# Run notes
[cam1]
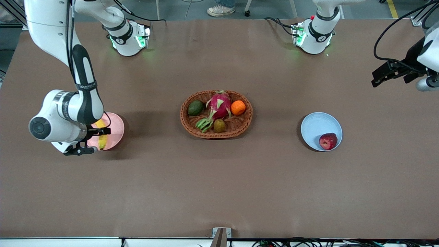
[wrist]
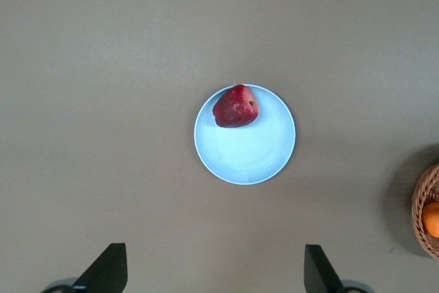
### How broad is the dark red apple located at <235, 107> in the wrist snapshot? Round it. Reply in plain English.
Looks like 3 inches.

